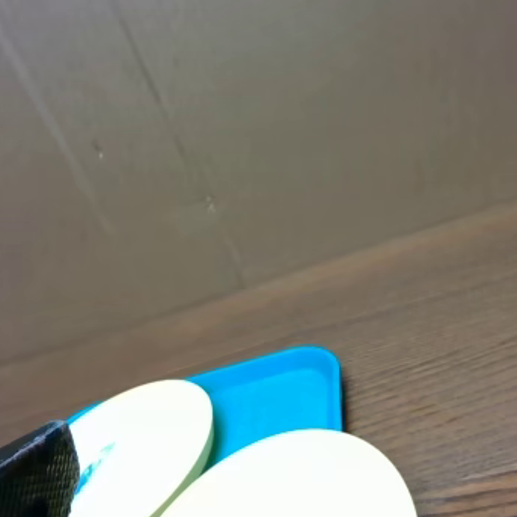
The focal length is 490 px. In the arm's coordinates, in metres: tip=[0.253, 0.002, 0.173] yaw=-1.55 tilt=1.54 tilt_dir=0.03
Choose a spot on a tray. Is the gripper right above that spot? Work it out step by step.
Tray: pixel (282, 385)
Where the gripper would land: below the image
Error right in the image ≈ -0.094 m
Error up in the image ≈ 0.265 m
Image right, in the arm's axes = (cos(yaw), sin(yaw)) = (cos(-1.55), sin(-1.55)) = (0.021, -1.000)
Image up, in the arm's axes = (-sin(yaw), cos(yaw)) = (1.000, 0.021)
Move = error right × image right + error up × image up = -0.094 × (0.021, -1.000) + 0.265 × (1.000, 0.021) = (0.263, 0.100) m
Target = tip + move = (0.253, 0.002) + (0.263, 0.100) = (0.516, 0.102) m
Distance to move = √(0.263² + 0.100²) = 0.281 m
Lined up (within 0.02 m)? 0.281 ≥ 0.02, so no
